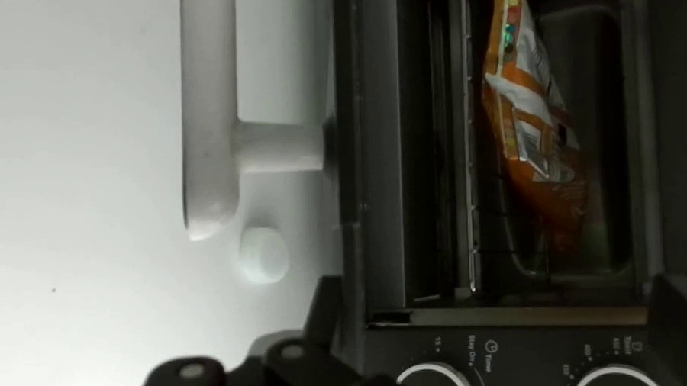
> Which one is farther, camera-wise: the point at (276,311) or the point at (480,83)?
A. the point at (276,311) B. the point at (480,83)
B
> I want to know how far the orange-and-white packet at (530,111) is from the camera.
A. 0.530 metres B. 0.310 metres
B
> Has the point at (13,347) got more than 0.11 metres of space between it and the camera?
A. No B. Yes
B
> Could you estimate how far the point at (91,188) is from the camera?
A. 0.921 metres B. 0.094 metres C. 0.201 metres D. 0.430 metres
C
